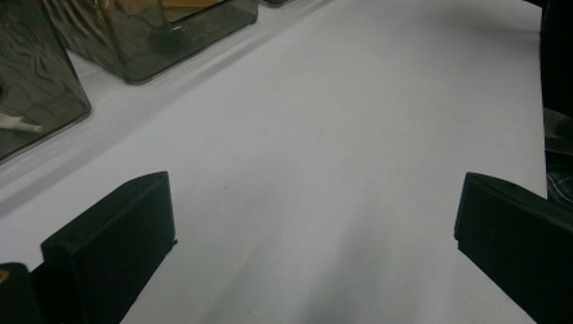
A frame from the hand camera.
Question: From the camera's point of view, how much farther is the spot at pixel (x=379, y=81) than the spot at pixel (x=60, y=208)? Round it. Spell it out.
Answer: Eleven centimetres

Question: Seen from the camera, which is farther off, the spot at pixel (x=39, y=19) or the spot at pixel (x=481, y=243)?
Answer: The spot at pixel (x=39, y=19)

Question: The spot at pixel (x=308, y=135) or the spot at pixel (x=219, y=215): which one is nearer the camera?
Answer: The spot at pixel (x=219, y=215)

Question: How far off is the spot at pixel (x=60, y=208) from the spot at pixel (x=219, y=215)? Round it. Spell it out.
Answer: Eight centimetres

